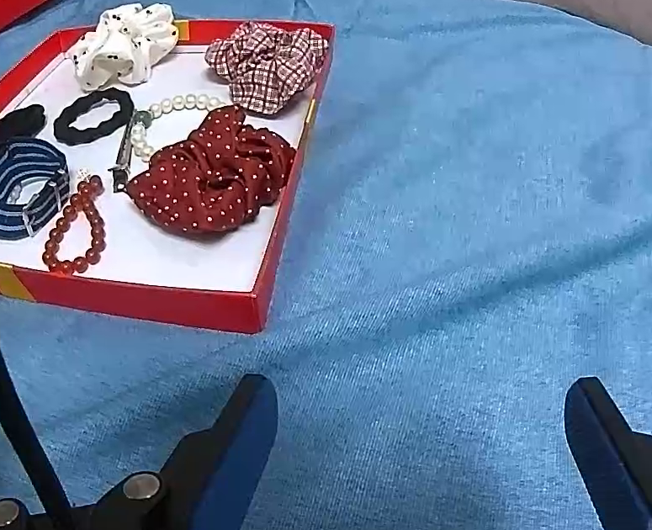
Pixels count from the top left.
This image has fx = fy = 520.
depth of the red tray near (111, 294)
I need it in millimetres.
221mm

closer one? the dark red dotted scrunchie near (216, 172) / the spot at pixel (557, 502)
the spot at pixel (557, 502)

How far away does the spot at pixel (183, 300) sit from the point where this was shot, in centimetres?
21.6cm

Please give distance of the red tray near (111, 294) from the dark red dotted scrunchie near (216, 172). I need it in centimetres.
8.3cm

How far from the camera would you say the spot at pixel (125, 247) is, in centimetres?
25.8cm

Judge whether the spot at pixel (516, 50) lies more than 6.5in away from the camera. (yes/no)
yes

